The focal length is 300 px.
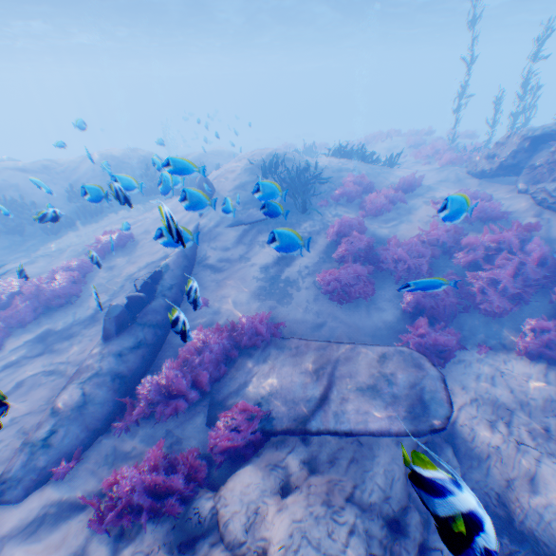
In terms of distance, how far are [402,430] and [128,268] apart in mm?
9181

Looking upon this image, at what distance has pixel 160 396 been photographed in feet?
19.1

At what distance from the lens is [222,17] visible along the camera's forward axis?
30102mm

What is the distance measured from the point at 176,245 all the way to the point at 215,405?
3.28 meters

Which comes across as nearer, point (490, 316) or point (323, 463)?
point (323, 463)

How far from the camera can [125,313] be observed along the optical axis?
704 cm

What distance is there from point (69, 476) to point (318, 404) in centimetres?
421

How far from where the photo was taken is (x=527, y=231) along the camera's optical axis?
861 cm

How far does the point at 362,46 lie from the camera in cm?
4945

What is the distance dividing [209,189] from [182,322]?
868cm

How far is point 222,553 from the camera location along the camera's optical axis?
3943 mm

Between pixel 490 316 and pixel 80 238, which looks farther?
pixel 80 238

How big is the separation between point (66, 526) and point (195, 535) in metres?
1.81

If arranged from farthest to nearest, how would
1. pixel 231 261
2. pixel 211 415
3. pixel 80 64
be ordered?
pixel 80 64
pixel 231 261
pixel 211 415

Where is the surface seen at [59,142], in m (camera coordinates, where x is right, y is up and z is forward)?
(-7.46, 4.61, 10.53)

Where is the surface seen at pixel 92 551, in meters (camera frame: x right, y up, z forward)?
(-2.43, -3.59, 3.94)

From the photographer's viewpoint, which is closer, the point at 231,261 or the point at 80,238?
the point at 231,261

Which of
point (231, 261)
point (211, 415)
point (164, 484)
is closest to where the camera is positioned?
point (164, 484)

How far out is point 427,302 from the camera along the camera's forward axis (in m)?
7.78

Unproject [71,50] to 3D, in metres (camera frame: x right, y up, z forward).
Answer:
(-27.66, 30.46, 41.54)

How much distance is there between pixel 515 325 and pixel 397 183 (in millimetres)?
8224

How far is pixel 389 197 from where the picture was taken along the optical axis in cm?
1172

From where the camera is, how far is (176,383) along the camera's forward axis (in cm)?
582
